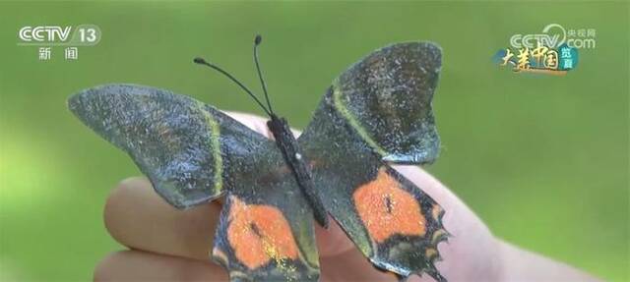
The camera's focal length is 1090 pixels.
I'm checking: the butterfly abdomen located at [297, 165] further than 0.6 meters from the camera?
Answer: no
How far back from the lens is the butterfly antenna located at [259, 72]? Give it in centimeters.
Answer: 29.0 centimeters
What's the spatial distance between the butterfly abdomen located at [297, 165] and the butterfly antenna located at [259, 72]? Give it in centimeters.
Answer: 3.6 centimeters
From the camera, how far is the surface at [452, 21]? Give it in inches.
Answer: 14.2 inches
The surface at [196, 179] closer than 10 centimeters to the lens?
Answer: no
